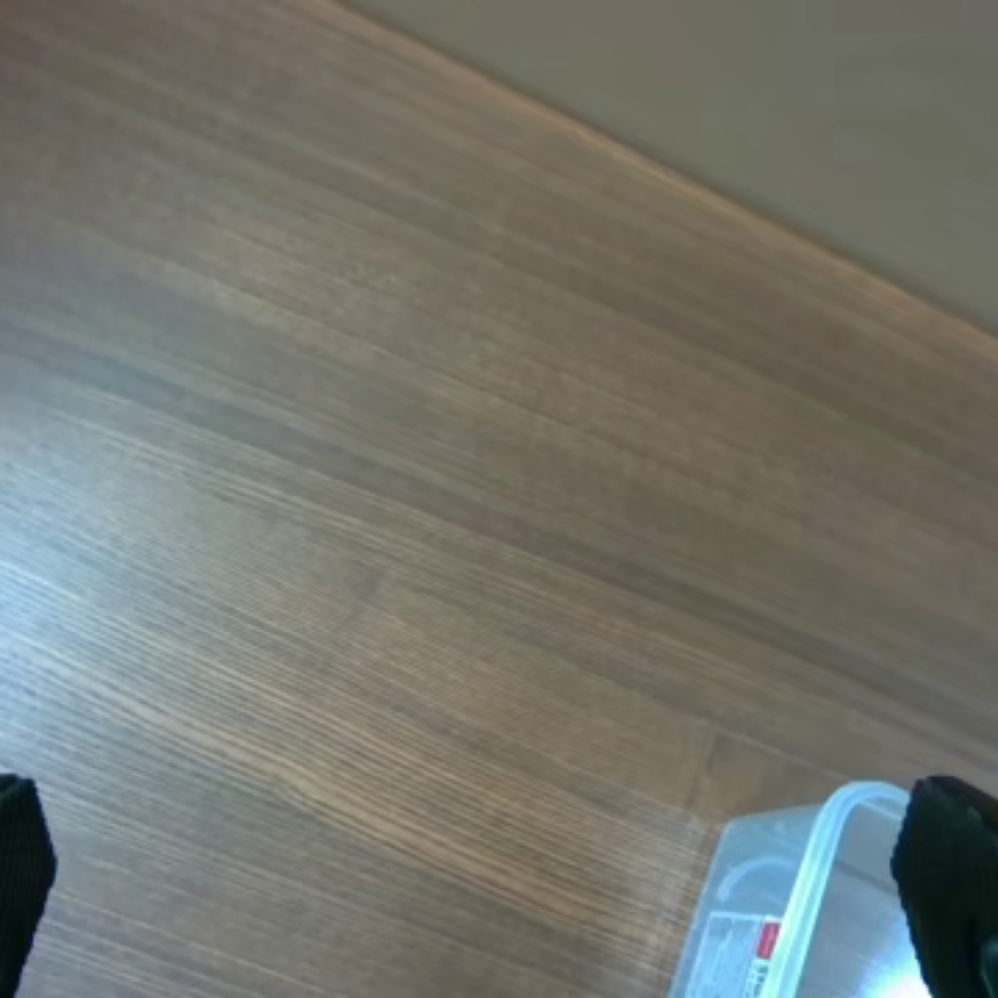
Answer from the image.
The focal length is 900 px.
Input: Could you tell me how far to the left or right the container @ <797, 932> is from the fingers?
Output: Something like 3.9 in to the right.
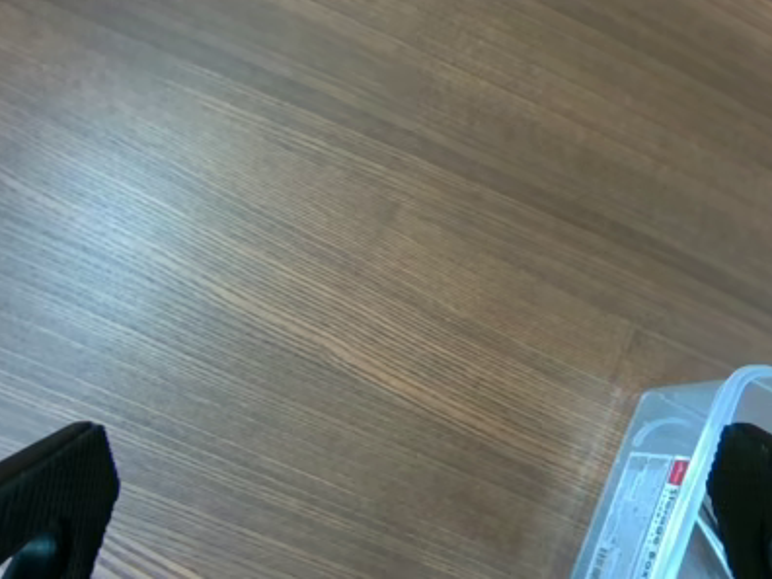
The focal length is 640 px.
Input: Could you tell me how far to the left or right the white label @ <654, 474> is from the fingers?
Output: Something like 4.6 in to the right.
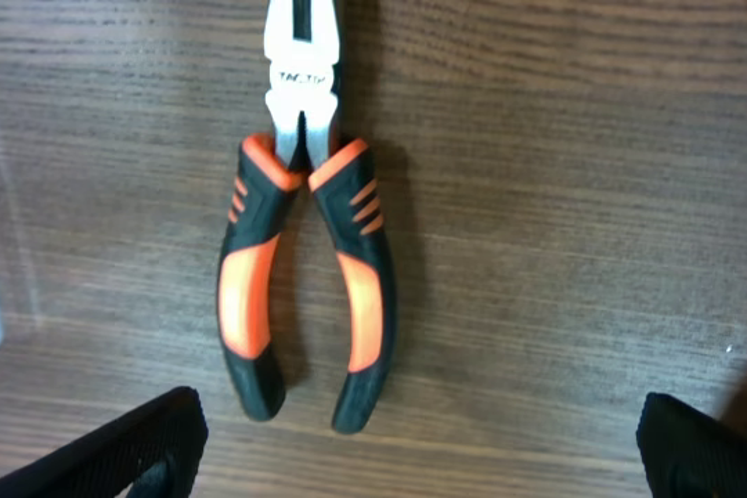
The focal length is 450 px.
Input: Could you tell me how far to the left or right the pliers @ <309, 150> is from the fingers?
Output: Something like 1.1 in to the left.
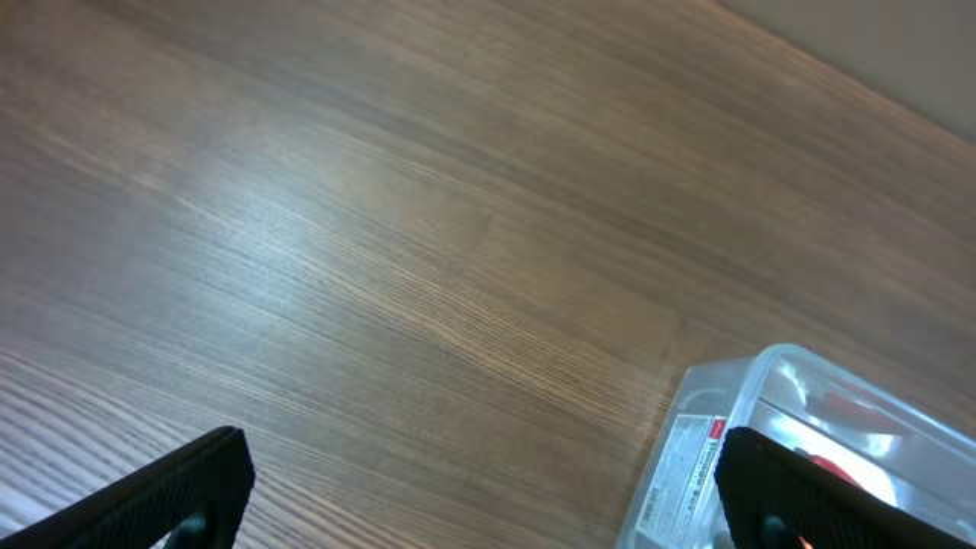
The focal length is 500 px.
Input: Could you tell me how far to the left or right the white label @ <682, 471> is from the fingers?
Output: Something like 4.6 in to the right.
